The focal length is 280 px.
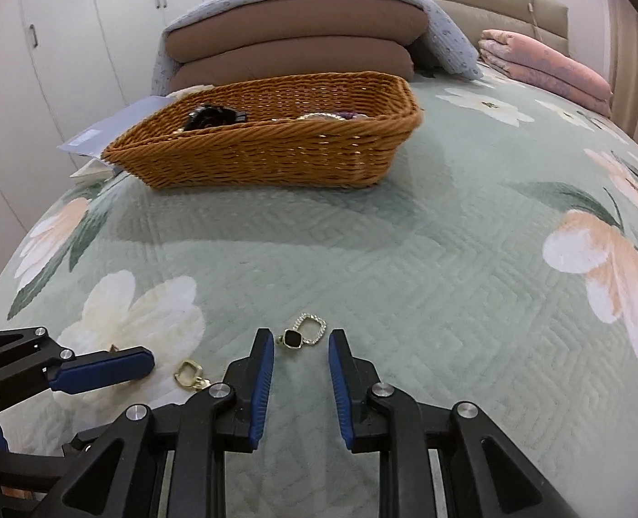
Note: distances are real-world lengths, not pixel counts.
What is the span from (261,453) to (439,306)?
0.354 ft

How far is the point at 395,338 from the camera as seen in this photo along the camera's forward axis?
0.403 feet

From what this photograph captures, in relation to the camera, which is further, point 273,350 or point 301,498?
point 273,350

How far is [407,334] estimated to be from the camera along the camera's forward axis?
0.405 feet

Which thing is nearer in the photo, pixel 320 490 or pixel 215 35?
pixel 320 490

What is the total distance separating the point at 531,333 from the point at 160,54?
33.74 inches

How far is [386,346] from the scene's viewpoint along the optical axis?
12.1 cm

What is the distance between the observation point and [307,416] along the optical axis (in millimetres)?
102

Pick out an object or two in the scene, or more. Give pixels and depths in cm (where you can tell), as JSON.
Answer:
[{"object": "floral green quilt", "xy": [441, 259], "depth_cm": 15.2}, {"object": "black hair clip", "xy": [213, 117], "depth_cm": 23.0}, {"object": "black stone", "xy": [292, 338], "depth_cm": 12.4}, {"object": "folded pink blanket", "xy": [545, 75]}]

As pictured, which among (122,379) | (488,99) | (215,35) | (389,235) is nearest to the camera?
(122,379)

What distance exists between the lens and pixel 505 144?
260 mm

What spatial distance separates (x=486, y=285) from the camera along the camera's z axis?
137mm

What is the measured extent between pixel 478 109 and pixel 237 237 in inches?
16.96

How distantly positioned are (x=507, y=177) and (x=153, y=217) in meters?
0.322

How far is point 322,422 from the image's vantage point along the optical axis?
0.328 feet

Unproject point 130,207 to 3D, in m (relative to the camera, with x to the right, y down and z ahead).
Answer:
(-0.187, -0.053, 0.230)

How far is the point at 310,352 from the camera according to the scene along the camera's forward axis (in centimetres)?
12.2

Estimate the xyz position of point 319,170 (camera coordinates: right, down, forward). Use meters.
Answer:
(0.001, -0.062, 0.192)
